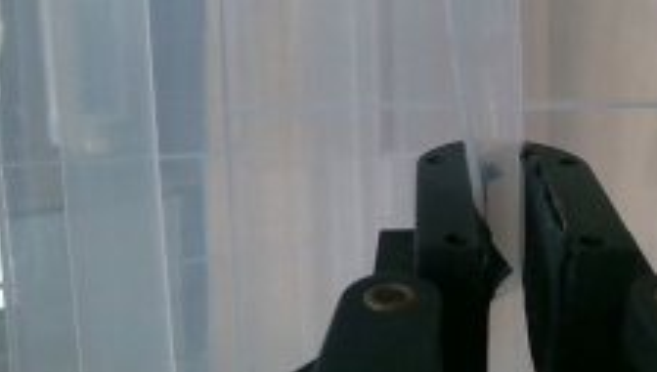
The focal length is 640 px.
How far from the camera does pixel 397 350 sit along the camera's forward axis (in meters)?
0.065

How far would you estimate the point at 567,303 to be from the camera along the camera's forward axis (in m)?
0.076

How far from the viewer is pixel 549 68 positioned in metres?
0.282

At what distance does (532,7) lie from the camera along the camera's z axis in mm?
283

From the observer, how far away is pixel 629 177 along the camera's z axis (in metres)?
0.262

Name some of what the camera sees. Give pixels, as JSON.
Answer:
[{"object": "box", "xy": [500, 103]}]
